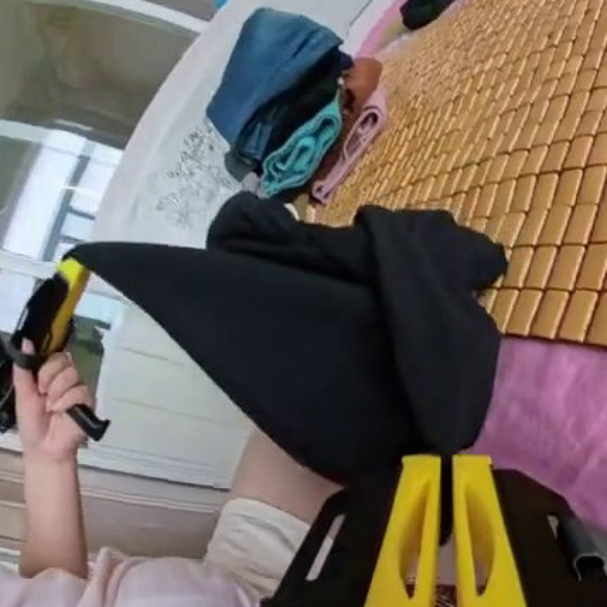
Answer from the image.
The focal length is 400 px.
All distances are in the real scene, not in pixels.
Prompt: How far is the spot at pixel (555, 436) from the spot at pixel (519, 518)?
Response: Roughly 186 mm in a straight line.

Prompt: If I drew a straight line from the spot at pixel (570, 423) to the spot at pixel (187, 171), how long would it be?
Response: About 1288 mm.

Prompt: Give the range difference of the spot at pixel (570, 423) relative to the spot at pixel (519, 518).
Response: It's 136 mm farther away.

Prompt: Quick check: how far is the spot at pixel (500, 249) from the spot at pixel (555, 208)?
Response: Estimated: 60 mm.

